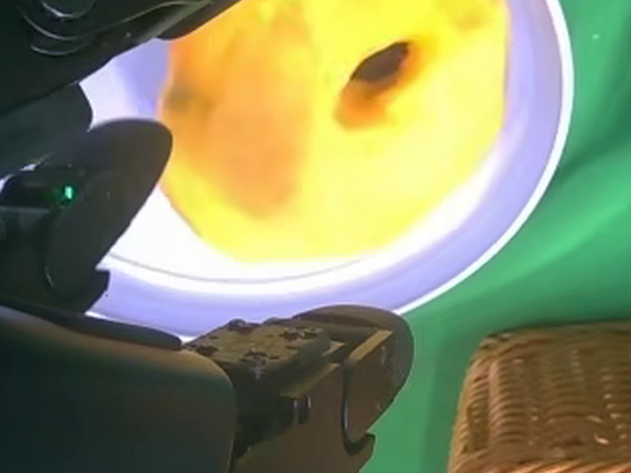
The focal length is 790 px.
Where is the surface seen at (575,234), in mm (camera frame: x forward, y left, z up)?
(296, -94, 1)

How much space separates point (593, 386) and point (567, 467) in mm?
52

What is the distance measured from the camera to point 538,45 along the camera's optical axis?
0.223 metres

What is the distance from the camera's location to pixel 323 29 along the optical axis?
183mm

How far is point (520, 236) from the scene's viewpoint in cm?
29.4

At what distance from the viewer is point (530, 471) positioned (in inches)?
10.56

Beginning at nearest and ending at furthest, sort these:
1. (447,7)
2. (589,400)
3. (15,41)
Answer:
(15,41)
(447,7)
(589,400)

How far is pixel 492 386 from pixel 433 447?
0.093 meters

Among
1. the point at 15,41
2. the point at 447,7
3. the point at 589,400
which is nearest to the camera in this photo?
the point at 15,41

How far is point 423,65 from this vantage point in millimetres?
199

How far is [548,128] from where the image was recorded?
242 millimetres

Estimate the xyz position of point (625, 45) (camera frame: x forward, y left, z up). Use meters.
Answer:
(0.246, -0.094, 0.058)

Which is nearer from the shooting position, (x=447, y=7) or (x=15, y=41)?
(x=15, y=41)

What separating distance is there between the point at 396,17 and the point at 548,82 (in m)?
0.063

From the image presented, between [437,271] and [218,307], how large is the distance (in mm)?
85

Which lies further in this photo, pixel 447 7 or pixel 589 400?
pixel 589 400

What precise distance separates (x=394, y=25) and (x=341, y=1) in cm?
1.6

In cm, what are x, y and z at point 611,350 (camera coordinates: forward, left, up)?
(33.1, -11.9, -4.5)

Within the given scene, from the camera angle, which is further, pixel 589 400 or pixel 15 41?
pixel 589 400

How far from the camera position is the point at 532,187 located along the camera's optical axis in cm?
25.8

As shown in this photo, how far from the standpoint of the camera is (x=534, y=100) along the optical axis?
240 mm

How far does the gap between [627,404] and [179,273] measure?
17.2cm

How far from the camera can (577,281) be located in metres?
0.322
